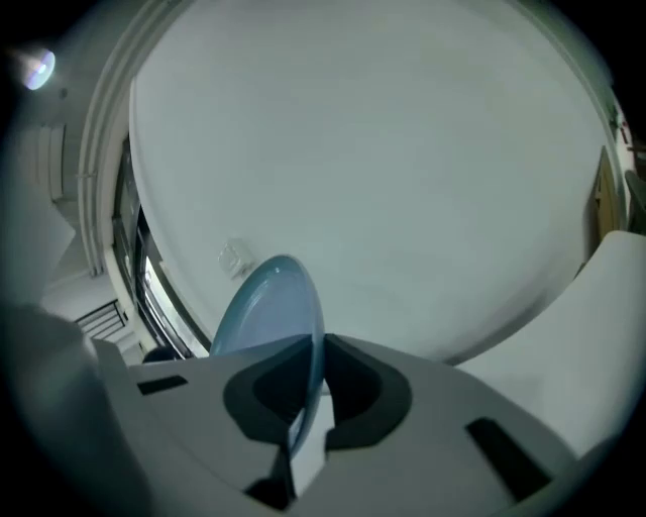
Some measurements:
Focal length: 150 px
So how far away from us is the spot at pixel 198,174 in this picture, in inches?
approx. 14.0 in
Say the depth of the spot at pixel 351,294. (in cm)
approx. 33.7 cm
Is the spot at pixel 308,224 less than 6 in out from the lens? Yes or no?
no
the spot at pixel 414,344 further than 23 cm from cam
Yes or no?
yes
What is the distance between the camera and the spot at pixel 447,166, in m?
approx. 0.223 m
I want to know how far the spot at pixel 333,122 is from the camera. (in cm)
approx. 25.2 cm
